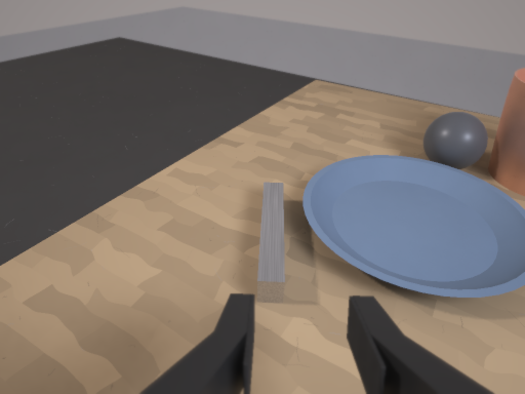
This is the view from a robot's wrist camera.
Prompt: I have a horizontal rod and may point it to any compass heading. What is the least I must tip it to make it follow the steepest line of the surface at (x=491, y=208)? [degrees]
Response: 34

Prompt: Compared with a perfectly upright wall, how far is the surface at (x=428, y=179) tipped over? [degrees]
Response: 57

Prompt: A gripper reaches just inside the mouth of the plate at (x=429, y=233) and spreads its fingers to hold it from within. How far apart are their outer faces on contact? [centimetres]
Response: 12.3

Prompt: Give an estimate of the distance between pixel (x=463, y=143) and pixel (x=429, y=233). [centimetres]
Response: 8.2

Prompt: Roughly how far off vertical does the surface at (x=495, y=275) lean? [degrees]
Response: 56

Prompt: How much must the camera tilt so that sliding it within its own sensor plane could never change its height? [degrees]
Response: 55

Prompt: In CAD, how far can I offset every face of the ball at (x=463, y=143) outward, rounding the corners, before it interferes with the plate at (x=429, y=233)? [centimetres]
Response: 0.6

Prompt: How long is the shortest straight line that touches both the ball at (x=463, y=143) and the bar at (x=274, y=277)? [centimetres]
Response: 11.8

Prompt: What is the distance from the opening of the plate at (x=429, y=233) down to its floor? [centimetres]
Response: 1.0

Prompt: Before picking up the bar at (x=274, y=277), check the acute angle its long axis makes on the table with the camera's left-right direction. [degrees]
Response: 88

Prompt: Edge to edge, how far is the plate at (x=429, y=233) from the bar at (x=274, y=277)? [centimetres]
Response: 1.1

